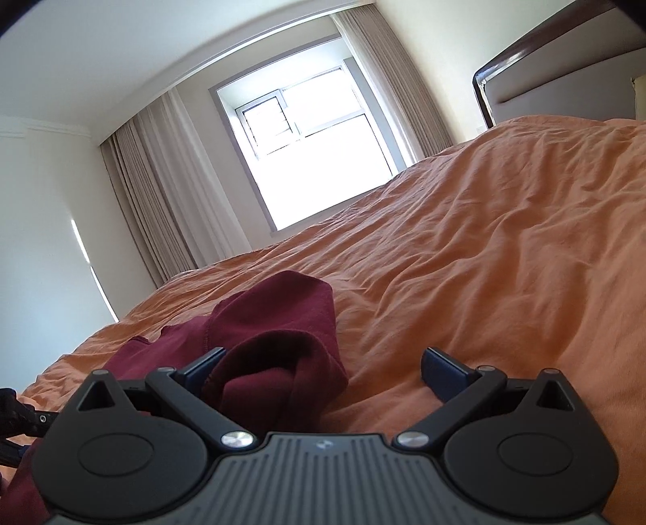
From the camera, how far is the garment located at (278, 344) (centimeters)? About 12.7 centimeters from the camera.
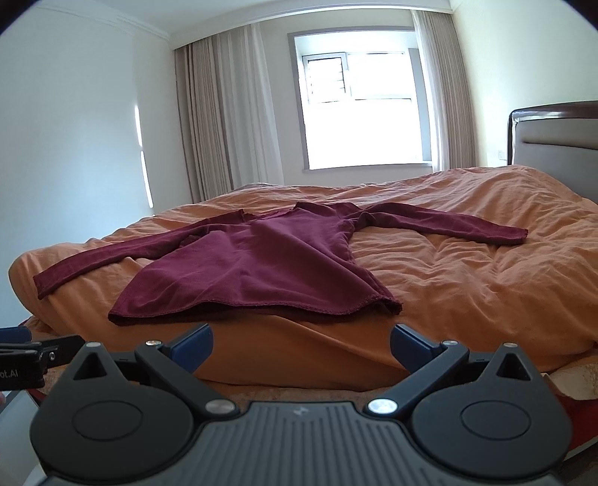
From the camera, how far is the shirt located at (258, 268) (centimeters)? About 41.8 centimeters from the camera.
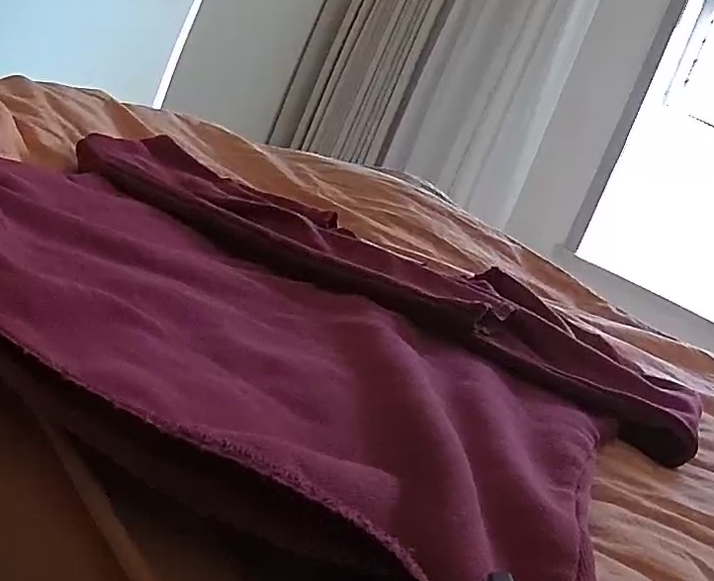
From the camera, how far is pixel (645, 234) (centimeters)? About 306.2 centimeters from the camera.
